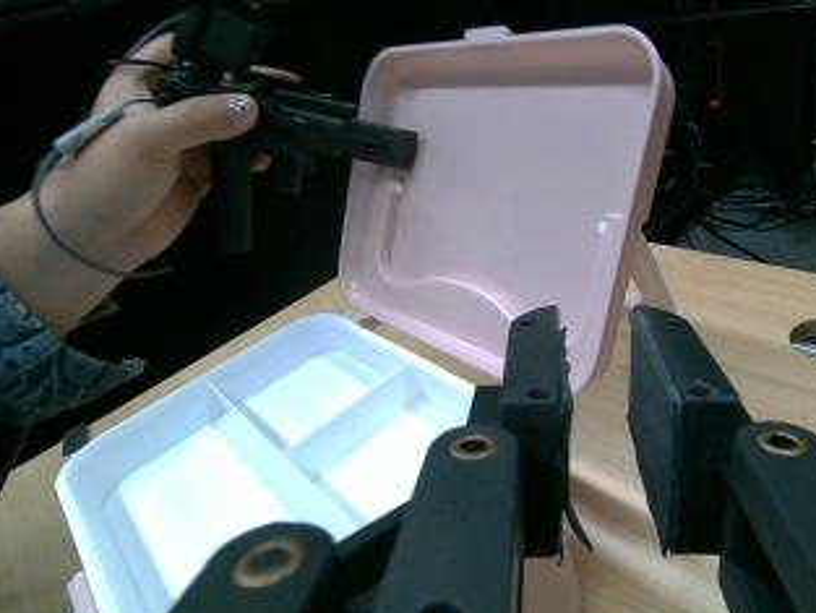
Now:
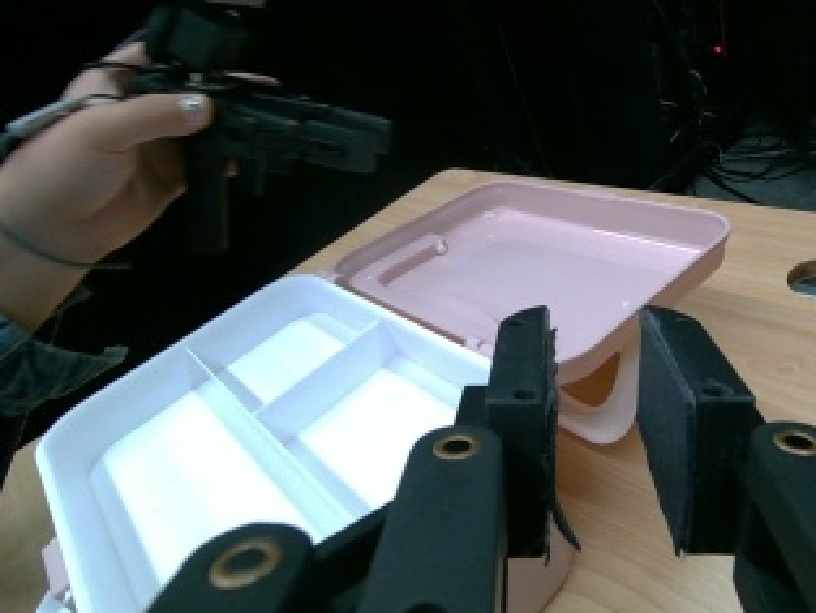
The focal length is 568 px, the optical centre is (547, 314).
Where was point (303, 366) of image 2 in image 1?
[324, 404]
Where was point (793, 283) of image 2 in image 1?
[795, 341]
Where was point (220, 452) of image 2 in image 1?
[241, 488]
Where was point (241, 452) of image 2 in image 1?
[262, 489]
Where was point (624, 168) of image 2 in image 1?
hidden
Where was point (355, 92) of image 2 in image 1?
hidden
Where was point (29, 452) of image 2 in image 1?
[20, 475]
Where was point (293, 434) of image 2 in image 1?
[318, 472]
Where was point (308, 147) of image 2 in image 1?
moved
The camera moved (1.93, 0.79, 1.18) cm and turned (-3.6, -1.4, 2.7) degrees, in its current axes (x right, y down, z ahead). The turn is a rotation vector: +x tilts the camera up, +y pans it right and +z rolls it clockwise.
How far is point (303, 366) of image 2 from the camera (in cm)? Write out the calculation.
In image 1: (324, 404)
Lens distortion: small
Without the rotation = (324, 404) rotated by (3.6, 1.4, -2.7) degrees = (345, 377)
Parallax in x = 345 - 303 = 42 px
Pixels from centre = 345 - 547 = -202 px
Depth = (focal length × move right - pixels from centre × move ahead) / parallax = (568 × 1.93 - (-202) × 1.18) / 42 = (1096.24 - (-238.36)) / 42 = 1334.6 / 42 = 31.8 cm
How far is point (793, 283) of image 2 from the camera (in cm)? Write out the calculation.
In image 1: (795, 341)
Lens distortion: small
Without the rotation = (795, 341) rotated by (3.6, 1.4, -2.7) degrees = (812, 293)
Parallax in x = 812 - 793 = 19 px
Pixels from centre = 812 - 547 = 265 px
Depth = (focal length × move right - pixels from centre × move ahead) / parallax = (568 × 1.93 - 265 × 1.18) / 19 = (1096.24 - 312.7) / 19 = 783.54 / 19 = 41.2 cm
